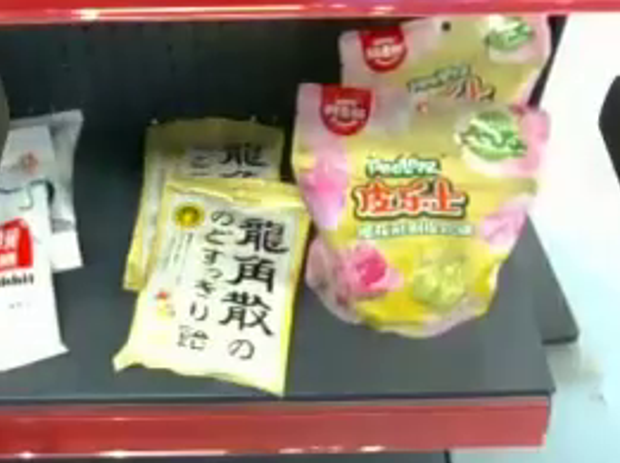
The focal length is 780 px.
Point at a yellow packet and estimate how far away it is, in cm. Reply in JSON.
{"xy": [226, 264], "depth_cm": 64.9}
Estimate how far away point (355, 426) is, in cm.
60.0
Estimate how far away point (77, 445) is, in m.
0.609
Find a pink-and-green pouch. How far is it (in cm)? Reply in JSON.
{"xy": [424, 179], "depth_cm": 54.7}
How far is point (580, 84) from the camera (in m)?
1.608
